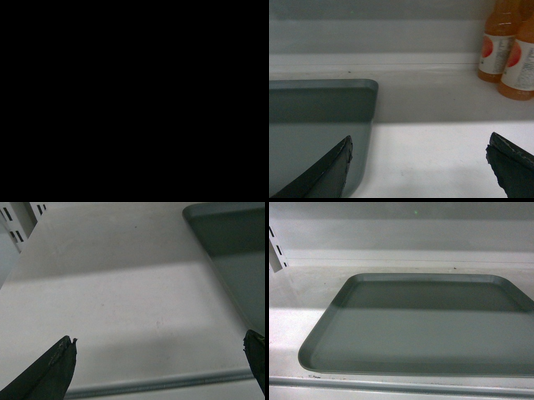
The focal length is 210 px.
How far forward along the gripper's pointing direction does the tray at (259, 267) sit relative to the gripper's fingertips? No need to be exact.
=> 15 centimetres
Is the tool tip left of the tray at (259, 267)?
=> yes
